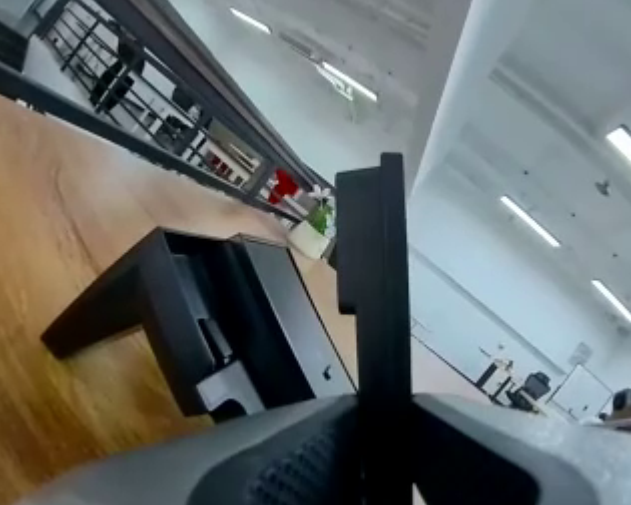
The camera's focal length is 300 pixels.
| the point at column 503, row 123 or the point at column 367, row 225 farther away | point at column 503, row 123 |
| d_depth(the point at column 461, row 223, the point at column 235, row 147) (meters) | 1.98 |
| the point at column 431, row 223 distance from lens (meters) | 5.04 |
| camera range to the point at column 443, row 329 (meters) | 5.00 |
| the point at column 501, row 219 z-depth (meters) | 4.76 |
